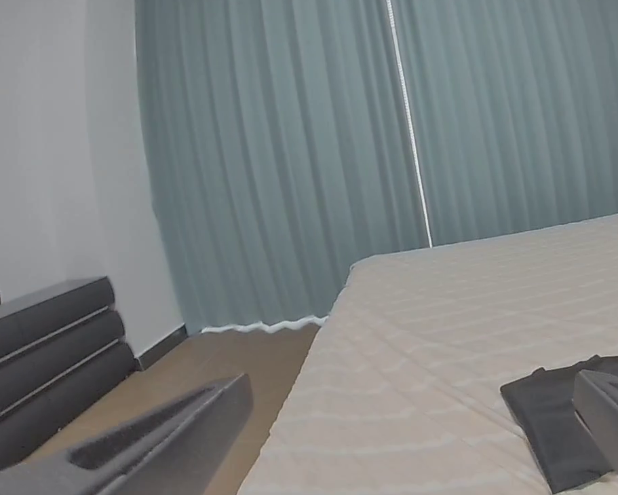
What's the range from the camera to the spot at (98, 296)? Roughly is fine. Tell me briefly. I'd say 1.8 meters.
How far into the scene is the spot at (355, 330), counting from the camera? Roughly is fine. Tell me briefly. Estimated at 0.9 meters.
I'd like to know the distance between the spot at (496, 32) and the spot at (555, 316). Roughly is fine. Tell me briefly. Estimated: 1.7 meters.
